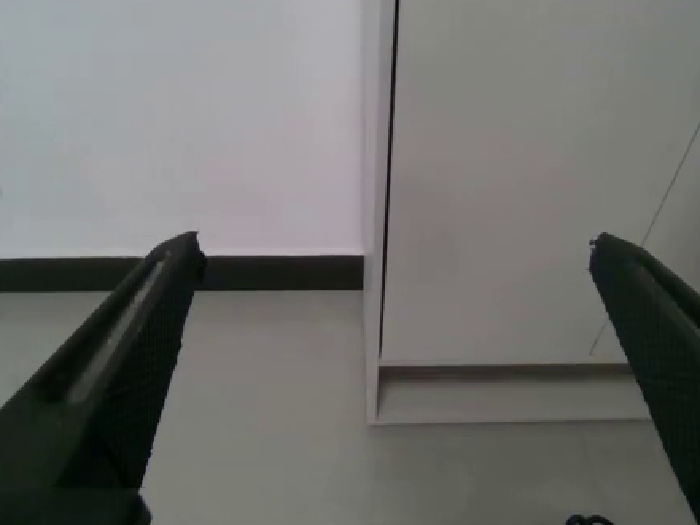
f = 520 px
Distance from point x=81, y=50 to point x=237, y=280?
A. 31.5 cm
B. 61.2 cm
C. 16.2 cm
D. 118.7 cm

A. 31.5 cm

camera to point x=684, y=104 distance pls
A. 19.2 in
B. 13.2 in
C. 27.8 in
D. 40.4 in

B. 13.2 in

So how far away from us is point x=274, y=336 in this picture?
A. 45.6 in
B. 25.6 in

B. 25.6 in

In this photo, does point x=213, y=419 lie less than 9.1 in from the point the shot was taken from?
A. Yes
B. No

B. No

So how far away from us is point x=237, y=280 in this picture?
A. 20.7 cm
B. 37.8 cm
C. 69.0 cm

C. 69.0 cm

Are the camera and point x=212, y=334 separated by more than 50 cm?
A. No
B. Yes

B. Yes

